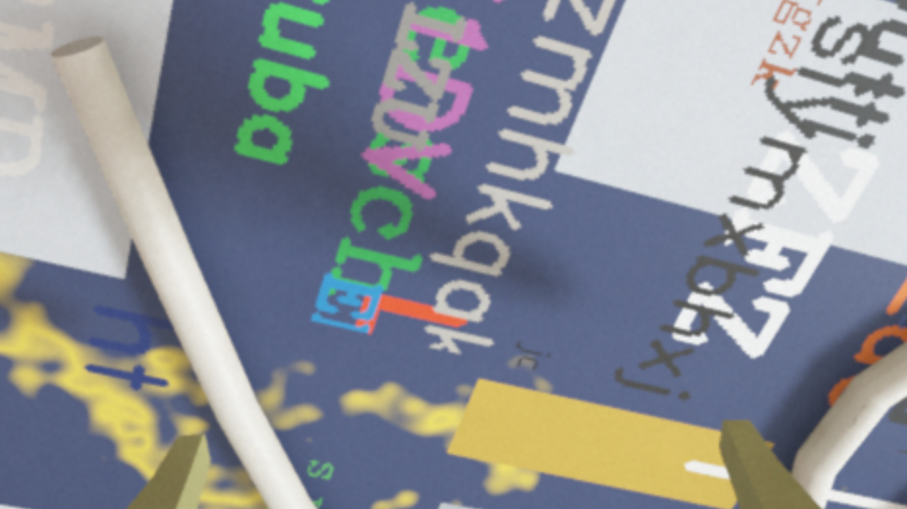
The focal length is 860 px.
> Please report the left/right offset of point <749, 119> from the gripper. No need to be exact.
4 cm right
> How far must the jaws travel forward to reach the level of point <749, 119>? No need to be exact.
2 cm
